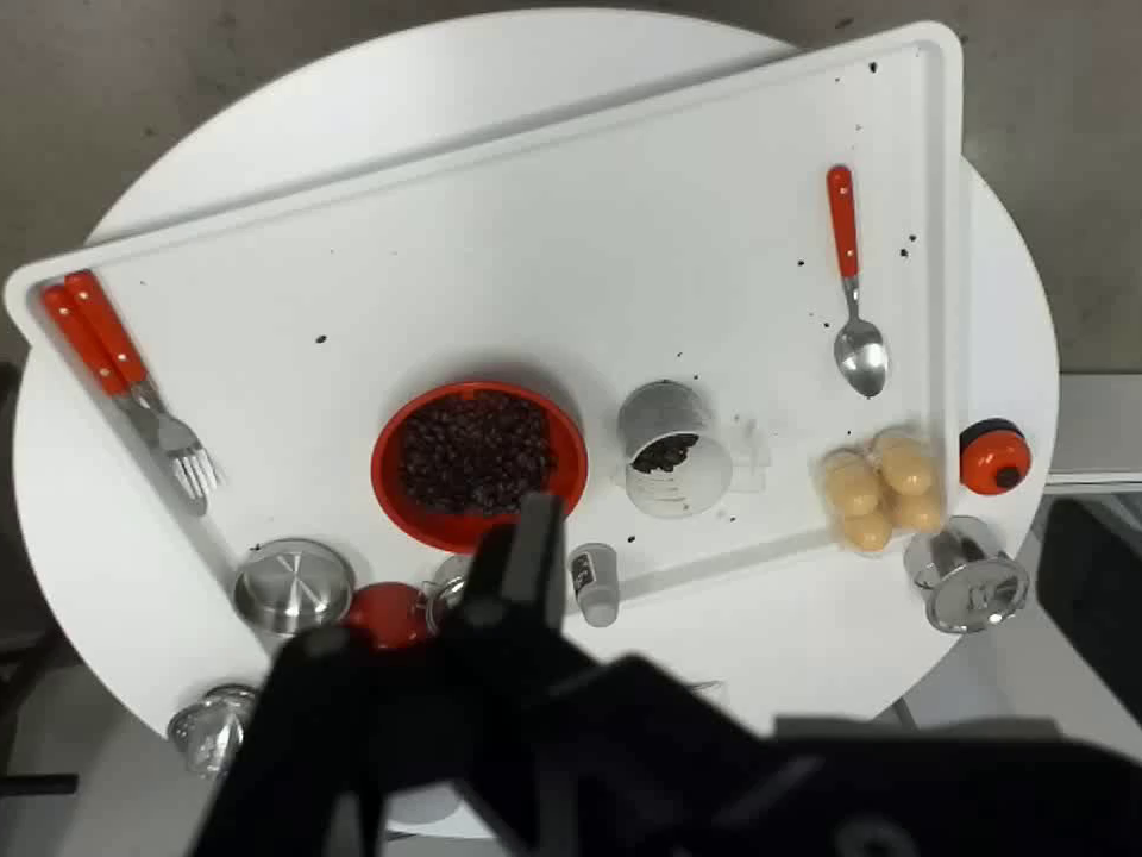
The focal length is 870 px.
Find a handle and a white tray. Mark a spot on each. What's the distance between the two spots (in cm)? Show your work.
Handle: at (88, 295), depth ≈ 59.5 cm
White tray: at (573, 254), depth ≈ 63.4 cm
Offset across the image ≈ 33.0 cm
Depth offset = 63.4 - 59.5 = 3.9 cm
Distance = sqrt(offset across the image^2 + depth offset^2) = sqrt(33.0^2 + 3.9^2) = 33.2 cm
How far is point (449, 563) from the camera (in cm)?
76.6
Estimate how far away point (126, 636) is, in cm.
77.4
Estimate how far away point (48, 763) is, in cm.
147.8
